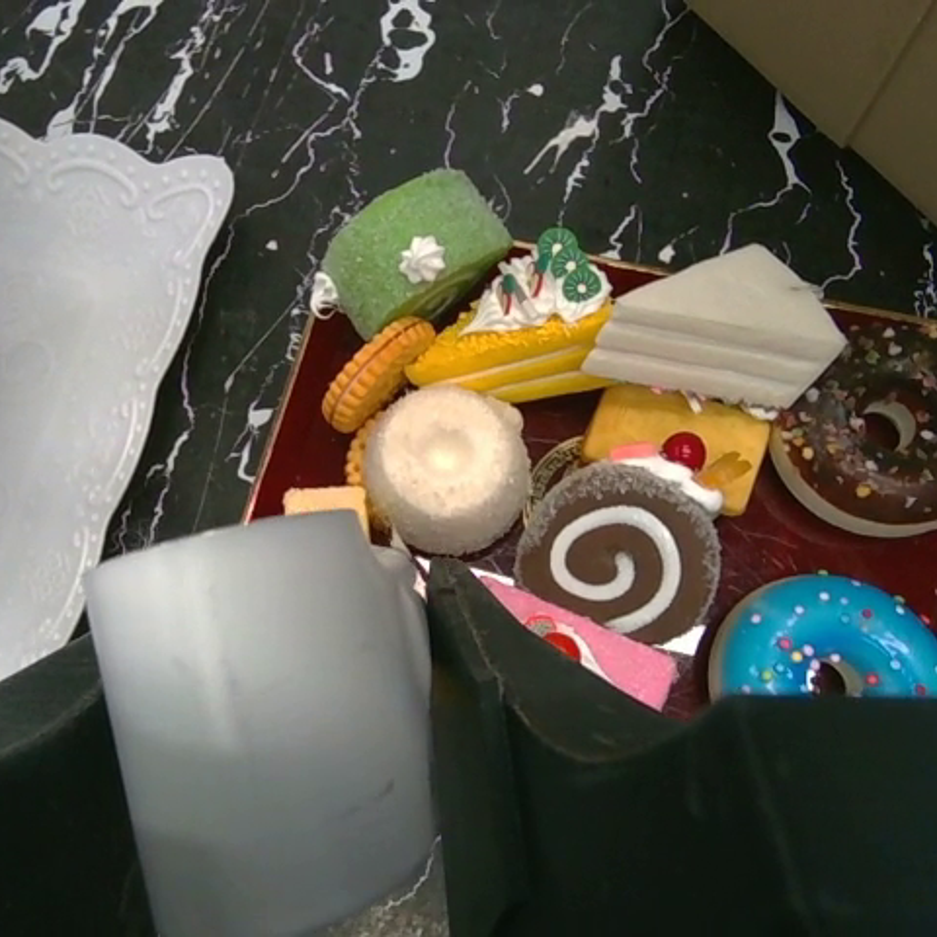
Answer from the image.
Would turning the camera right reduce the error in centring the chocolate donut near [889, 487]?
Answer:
Yes
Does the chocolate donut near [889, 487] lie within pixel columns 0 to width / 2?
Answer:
No
